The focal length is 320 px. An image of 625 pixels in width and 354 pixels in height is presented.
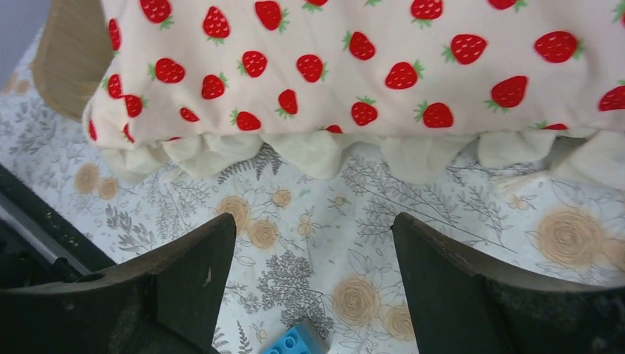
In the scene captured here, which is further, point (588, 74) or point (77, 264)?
point (77, 264)

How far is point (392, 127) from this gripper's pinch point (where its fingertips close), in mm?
77

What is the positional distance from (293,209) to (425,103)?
0.559ft

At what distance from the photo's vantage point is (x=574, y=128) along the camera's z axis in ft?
0.547

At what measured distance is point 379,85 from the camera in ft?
0.566

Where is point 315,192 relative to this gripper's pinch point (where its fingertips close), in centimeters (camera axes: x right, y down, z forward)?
(0.1, -0.7, 15.5)

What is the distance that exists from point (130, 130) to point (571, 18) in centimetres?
24.8

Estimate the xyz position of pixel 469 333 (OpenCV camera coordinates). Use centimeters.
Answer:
(3.7, 3.7, 7.6)

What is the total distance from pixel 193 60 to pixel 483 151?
221 millimetres

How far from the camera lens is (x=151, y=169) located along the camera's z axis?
263 millimetres

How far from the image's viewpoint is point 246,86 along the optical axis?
200mm

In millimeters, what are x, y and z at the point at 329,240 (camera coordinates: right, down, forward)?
(13, 54, 290)

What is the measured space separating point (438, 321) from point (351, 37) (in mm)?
139

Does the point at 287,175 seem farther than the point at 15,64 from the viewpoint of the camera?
No

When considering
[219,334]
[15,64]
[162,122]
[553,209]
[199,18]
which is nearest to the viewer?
[199,18]

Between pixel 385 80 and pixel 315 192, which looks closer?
pixel 385 80

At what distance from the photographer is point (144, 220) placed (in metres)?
0.354

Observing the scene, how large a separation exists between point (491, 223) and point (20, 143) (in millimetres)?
598

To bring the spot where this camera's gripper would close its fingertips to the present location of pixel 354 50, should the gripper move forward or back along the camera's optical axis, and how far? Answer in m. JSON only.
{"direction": "forward", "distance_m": 0.020}

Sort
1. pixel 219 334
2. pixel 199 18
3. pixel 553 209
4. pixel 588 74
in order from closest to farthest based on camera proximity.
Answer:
1. pixel 588 74
2. pixel 199 18
3. pixel 553 209
4. pixel 219 334

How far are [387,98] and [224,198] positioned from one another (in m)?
0.216

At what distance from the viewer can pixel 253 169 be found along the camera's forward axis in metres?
0.329

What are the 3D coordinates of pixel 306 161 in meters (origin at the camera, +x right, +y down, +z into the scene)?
(-0.007, -0.016, 0.271)

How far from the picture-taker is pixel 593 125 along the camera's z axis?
16.4cm

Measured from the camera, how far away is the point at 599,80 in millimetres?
147

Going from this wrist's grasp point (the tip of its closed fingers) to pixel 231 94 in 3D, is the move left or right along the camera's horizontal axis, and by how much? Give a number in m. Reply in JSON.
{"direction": "left", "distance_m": 0.054}

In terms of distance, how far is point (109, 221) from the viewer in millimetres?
368
